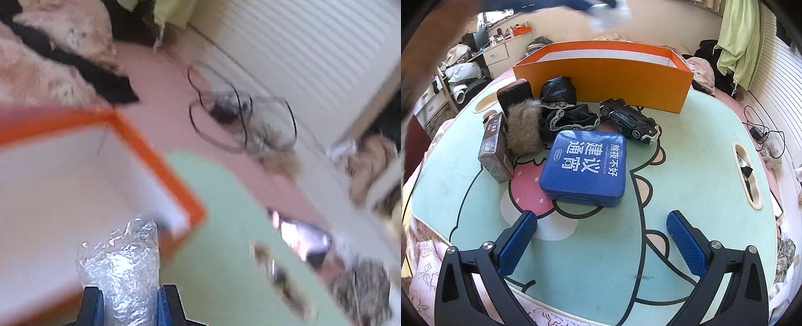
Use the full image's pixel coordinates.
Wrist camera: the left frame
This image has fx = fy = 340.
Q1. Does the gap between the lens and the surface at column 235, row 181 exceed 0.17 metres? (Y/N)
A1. Y

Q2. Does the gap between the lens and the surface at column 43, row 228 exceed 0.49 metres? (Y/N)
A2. N

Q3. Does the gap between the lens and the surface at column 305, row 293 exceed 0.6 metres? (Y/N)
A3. N

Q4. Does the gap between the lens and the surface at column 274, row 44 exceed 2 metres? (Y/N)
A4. N

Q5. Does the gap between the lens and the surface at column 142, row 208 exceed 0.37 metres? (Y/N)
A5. N

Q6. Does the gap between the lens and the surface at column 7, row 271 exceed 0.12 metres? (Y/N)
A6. Y

